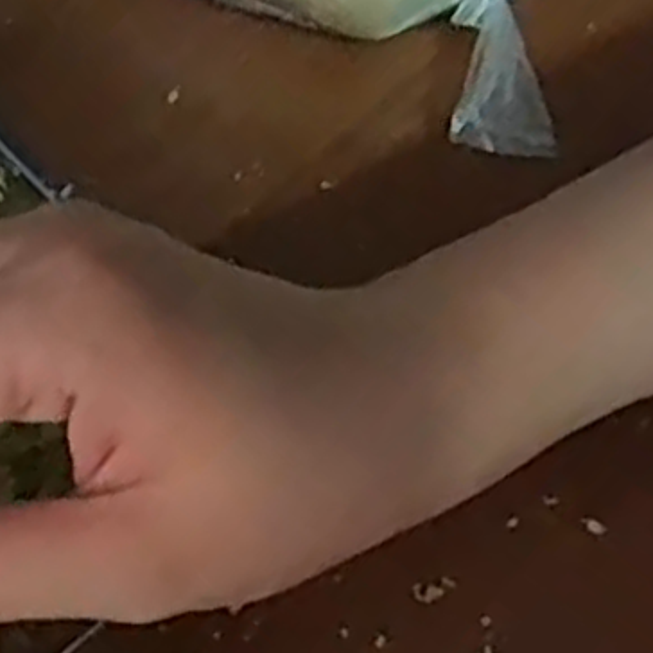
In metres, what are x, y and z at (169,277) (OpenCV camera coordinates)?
(-0.027, -0.009, 0.212)

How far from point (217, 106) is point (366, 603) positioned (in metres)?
0.15

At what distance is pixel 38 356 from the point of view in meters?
0.20

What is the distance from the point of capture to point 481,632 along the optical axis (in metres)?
0.30

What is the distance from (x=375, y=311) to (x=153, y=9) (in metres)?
0.17

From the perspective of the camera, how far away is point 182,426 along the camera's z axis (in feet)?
0.69

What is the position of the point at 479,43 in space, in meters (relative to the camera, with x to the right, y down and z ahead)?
(0.046, -0.085, 0.371)

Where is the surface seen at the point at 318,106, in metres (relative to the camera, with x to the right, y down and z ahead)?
(-0.003, -0.066, 0.371)

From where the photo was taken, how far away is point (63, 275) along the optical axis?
197mm

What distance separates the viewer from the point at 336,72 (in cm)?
37.4

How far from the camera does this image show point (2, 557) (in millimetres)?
210

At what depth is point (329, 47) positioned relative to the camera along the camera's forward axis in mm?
377

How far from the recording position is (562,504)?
1.041 ft

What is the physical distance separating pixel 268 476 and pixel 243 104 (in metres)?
0.18

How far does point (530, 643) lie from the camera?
0.30m
